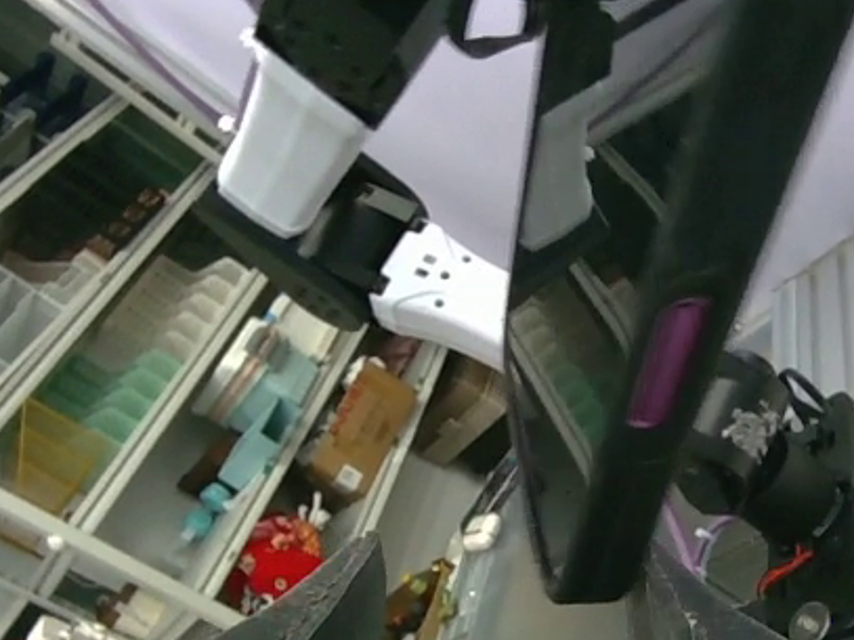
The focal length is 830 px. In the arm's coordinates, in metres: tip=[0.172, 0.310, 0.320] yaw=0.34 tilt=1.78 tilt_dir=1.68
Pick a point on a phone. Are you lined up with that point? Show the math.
Phone: pixel (638, 284)
Going straight down, the gripper lands: below the picture
Offset right in the picture ≈ 0.059 m
Offset up in the picture ≈ -0.028 m, after correcting for the viewing angle (in raw pixels, the point is above the landing spot)
Picture right, in the arm's axes = (cos(yaw), sin(yaw)) = (cos(0.34), sin(0.34)) = (0.943, 0.333)
Picture up, in the arm's axes = (-sin(yaw), cos(yaw)) = (-0.333, 0.943)
Move = offset right · picture right + offset up · picture up = 0.059 · (0.943, 0.333) + (-0.028) · (-0.333, 0.943) = (0.065, -0.007) m
Target = tip + move = (0.172, 0.310) + (0.065, -0.007) = (0.237, 0.303) m
Distance to move = √(0.065² + (-0.007)²) = 0.065 m
Lined up (within 0.02 m)? 0.065 ≥ 0.02, so no
